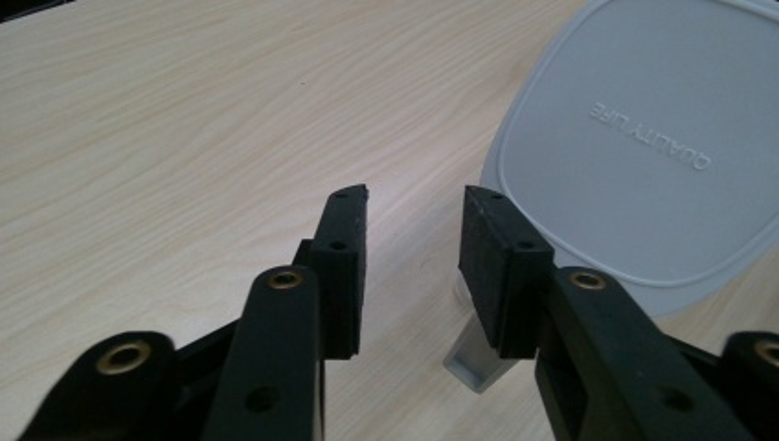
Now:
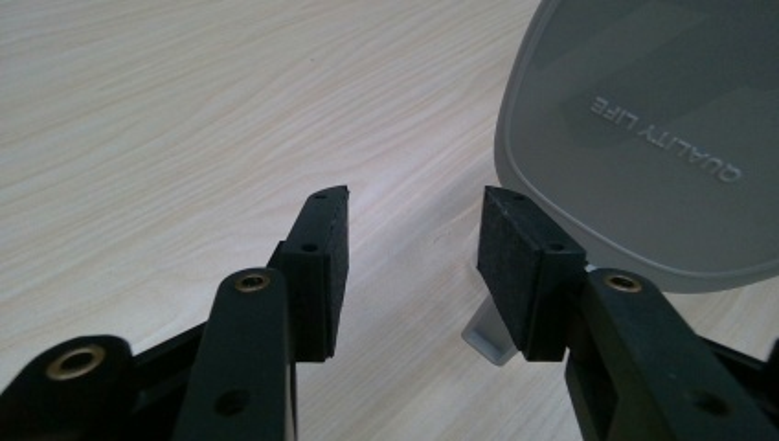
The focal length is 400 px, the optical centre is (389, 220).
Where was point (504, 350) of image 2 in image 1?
[483, 378]
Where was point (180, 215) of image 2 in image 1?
[176, 246]
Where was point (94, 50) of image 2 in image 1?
[92, 80]
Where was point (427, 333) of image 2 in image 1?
[412, 358]
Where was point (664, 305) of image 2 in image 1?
on the gripper
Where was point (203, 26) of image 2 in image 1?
[196, 51]
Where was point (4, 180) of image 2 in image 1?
[9, 215]
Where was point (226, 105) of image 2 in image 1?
[220, 132]
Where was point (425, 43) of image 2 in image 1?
[414, 61]
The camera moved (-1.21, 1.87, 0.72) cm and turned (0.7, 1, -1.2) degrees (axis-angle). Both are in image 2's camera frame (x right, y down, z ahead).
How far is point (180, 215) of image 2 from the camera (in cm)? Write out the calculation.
Same point in image 1: (176, 246)
Lens distortion: small
With the camera's turn undone = (176, 246) rotated by (-0.7, -1, 1.2) degrees = (166, 247)
Shift in y = 247 - 215 = 32 px
Pixels from centre = 247 - 220 = 27 px
Depth = (focal length * move down - pixels from centre * move ahead) / shift = (400 * 1.87 - 27 * 0.72) / 32 = (748 - 19.44) / 32 = 728.56 / 32 = 22.8 cm
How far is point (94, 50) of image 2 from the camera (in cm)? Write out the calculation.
Same point in image 1: (92, 80)
Lens distortion: small
With the camera's turn undone = (92, 80) rotated by (-0.7, -1, 1.2) degrees = (85, 77)
Shift in y = 77 - 50 = 27 px
Pixels from centre = 77 - 220 = -143 px
Depth = (focal length * move down - pixels from centre * move ahead) / shift = (400 * 1.87 - (-143) * 0.72) / 27 = (748 - (-102.96)) / 27 = 850.96 / 27 = 31.5 cm
